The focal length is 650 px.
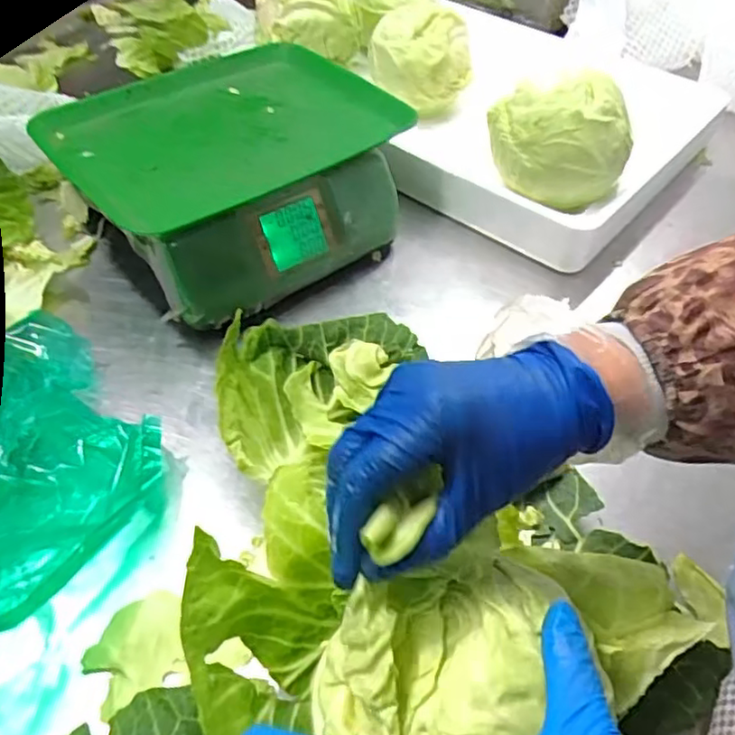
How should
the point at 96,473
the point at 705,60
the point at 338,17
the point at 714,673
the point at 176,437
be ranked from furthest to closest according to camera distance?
the point at 705,60 > the point at 338,17 > the point at 176,437 > the point at 96,473 > the point at 714,673

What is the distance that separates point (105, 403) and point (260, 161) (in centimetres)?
23.6

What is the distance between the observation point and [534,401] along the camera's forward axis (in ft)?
0.87

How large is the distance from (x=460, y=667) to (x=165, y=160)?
0.44 metres

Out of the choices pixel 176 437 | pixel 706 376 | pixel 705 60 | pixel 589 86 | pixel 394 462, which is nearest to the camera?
pixel 394 462

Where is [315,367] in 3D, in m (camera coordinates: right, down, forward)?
(-0.040, 0.000, 0.498)

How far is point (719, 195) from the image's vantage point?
1.00 metres

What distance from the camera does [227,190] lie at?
0.51 meters

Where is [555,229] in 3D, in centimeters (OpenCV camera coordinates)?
(17.5, -12.8, 60.2)

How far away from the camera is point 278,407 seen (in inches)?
18.97

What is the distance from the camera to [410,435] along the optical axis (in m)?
0.24

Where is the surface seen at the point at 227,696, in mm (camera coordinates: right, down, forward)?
(-69, 163, 321)

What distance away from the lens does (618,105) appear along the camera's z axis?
1.930ft

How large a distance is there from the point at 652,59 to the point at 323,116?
57.2cm

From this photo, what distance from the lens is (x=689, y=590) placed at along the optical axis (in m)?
0.42

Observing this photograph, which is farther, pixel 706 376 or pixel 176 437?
pixel 176 437

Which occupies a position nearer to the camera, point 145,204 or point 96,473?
point 96,473

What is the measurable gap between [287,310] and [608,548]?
0.31 meters

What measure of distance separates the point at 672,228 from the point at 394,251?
0.30 m

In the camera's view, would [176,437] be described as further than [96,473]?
Yes

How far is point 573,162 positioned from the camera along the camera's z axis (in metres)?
0.59

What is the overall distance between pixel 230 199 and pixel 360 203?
0.431 feet

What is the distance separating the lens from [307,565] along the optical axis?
1.156 feet
